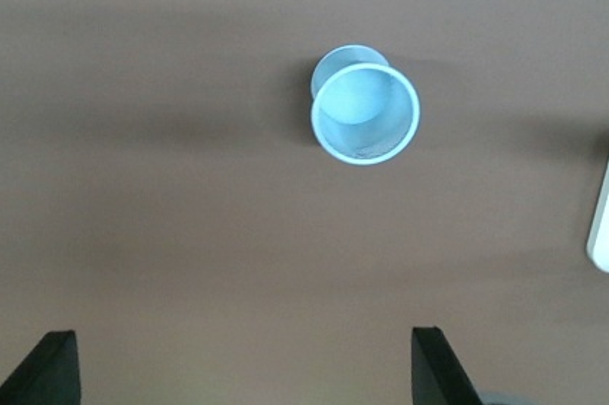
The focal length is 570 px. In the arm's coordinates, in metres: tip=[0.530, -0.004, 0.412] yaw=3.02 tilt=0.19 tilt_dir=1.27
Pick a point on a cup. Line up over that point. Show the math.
Cup: pixel (365, 104)
Where the gripper would land: (281, 66)
Error right in the image: about 0.083 m
Error up in the image: about -0.038 m
Image right, in the arm's axes = (cos(yaw), sin(yaw)) = (cos(3.02), sin(3.02)) = (-0.993, 0.121)
Image up, in the arm's axes = (-sin(yaw), cos(yaw)) = (-0.121, -0.993)
Move = error right * image right + error up * image up = 0.083 * (-0.993, 0.121) + (-0.038) * (-0.121, -0.993) = (-0.078, 0.048) m
Target = tip + move = (0.530, -0.004) + (-0.078, 0.048) = (0.452, 0.044) m
Length of the move = sqrt((-0.078)^2 + 0.048^2) = 0.092 m
Lined up to begin with (within 0.02 m)? 0.092 >= 0.02, so no
